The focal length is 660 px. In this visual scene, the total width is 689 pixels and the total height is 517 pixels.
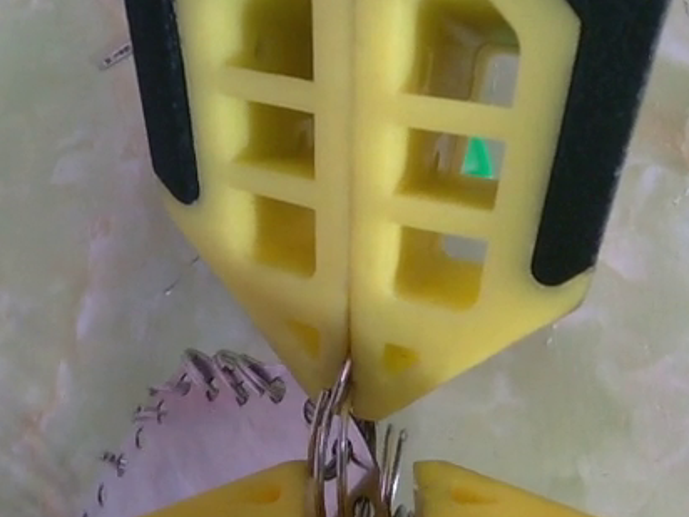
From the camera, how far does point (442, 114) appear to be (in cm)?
6.1

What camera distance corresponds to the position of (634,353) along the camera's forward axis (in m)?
0.16

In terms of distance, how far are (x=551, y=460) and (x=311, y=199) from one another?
11.6 cm

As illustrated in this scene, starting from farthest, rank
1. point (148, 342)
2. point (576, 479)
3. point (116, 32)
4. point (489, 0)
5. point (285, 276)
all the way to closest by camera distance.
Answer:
1. point (116, 32)
2. point (148, 342)
3. point (576, 479)
4. point (285, 276)
5. point (489, 0)

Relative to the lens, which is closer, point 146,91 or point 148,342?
point 146,91

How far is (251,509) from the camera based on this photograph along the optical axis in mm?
76

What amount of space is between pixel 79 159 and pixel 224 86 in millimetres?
191

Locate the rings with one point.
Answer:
(358, 491)

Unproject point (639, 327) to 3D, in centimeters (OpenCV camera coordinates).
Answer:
(7.4, 1.7, 16.3)

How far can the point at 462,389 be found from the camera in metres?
0.17

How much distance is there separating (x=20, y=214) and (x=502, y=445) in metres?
0.18

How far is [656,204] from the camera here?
6.81 inches

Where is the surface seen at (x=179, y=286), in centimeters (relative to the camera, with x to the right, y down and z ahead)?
(-5.2, 0.9, 20.8)

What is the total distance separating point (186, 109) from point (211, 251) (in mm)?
18

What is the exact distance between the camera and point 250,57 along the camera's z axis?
71mm

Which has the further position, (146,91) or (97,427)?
(97,427)

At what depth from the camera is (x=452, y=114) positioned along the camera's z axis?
61 millimetres

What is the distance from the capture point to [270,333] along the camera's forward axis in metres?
0.09
